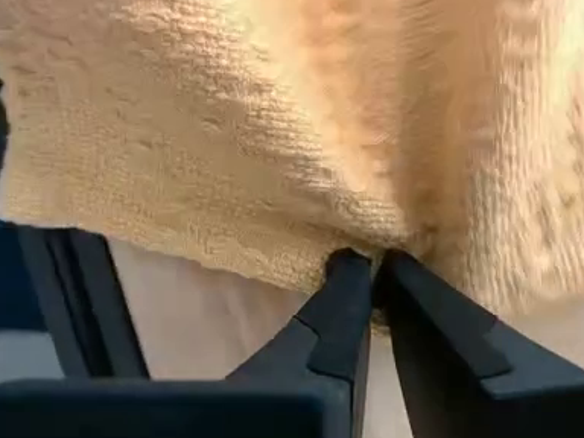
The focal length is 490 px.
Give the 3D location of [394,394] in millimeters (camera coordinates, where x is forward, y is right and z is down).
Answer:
(105, 22, 37)

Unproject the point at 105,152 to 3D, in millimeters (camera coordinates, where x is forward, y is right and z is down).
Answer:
(101, -36, -13)

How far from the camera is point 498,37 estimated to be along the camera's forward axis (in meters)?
0.088

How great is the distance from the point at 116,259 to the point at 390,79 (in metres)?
0.067

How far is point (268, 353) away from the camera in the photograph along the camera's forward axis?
0.065 m

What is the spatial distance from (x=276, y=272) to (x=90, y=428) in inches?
2.63

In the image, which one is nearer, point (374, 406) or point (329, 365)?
point (329, 365)

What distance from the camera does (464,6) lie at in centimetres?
9.1

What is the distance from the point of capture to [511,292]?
9.8 centimetres

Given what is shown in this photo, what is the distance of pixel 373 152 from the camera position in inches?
3.95

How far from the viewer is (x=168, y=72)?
0.298 ft

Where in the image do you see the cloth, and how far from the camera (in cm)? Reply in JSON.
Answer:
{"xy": [374, 263], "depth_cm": 10.2}

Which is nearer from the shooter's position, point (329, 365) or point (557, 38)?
point (329, 365)

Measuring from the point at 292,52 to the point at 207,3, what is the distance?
1.8 centimetres

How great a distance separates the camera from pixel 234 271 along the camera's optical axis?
10.4cm

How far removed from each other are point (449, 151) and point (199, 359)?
0.069 metres

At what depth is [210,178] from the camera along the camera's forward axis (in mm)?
99
